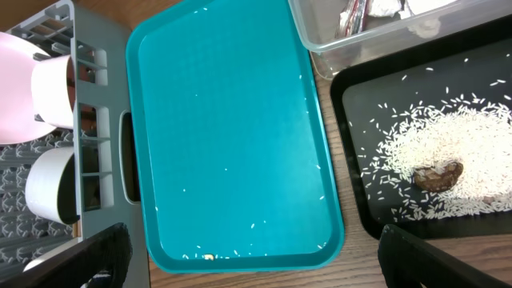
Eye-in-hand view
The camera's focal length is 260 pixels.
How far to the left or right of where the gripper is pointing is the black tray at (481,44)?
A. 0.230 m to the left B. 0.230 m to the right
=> B
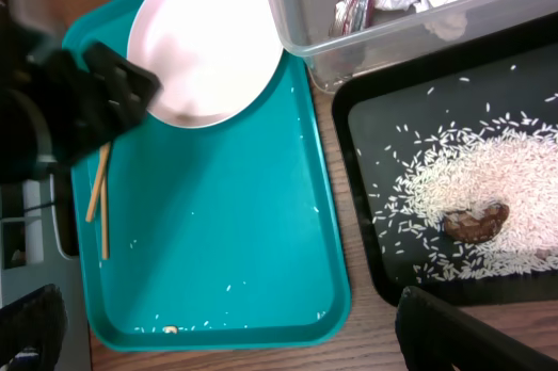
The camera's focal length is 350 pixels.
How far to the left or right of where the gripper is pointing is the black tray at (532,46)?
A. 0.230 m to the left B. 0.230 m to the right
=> B
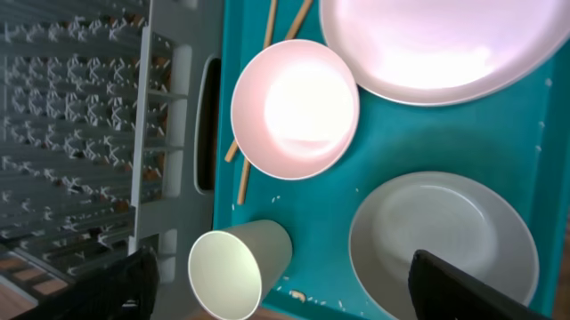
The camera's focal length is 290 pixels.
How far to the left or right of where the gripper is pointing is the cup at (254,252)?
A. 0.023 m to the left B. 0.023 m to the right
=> A
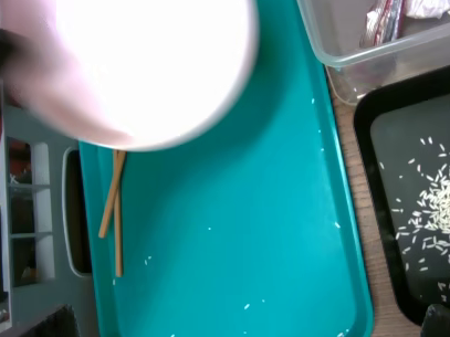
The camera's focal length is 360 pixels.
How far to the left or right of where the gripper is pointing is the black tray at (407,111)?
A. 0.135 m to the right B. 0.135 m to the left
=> A
